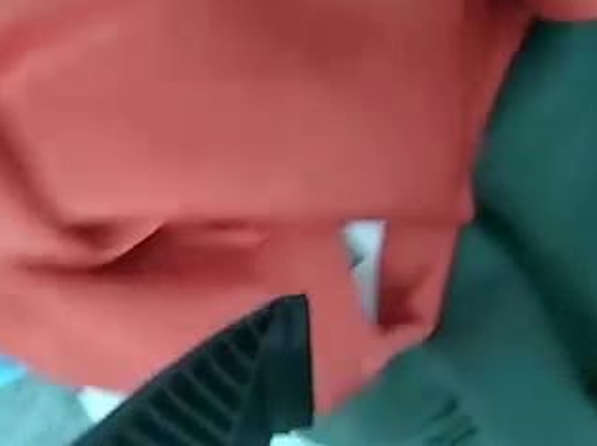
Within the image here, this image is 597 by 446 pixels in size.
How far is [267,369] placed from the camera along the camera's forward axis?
11.8 centimetres

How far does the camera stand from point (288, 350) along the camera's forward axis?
119 mm

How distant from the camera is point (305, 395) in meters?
0.121

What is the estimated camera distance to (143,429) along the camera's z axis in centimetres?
10.2

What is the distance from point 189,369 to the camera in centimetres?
11.3

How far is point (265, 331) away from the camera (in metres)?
0.125
